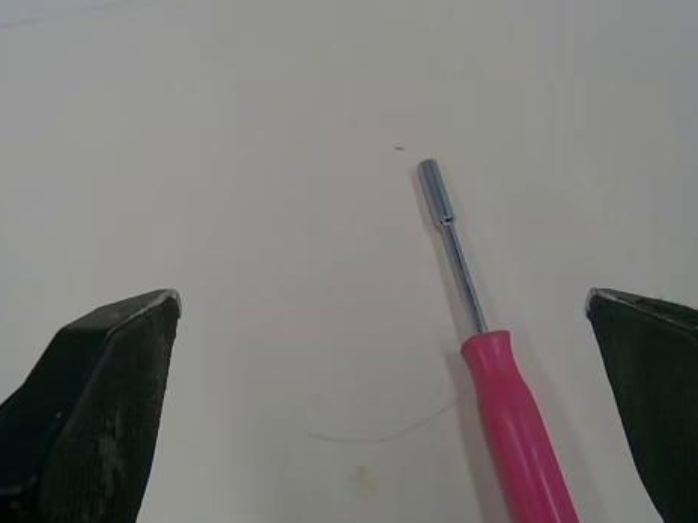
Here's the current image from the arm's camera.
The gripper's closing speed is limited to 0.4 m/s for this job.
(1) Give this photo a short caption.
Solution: Pink-handled driver between two dark gripper fingers
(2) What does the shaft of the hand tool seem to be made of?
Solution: The shaft seems to be made of shiny metal.
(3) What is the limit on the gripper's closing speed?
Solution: 0.4 m/s
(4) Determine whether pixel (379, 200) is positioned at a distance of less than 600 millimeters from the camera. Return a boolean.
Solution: True
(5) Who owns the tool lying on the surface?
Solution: Can't tell from the photo
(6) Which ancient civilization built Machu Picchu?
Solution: The Inca
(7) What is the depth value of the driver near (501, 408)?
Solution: About 217 millimeters.
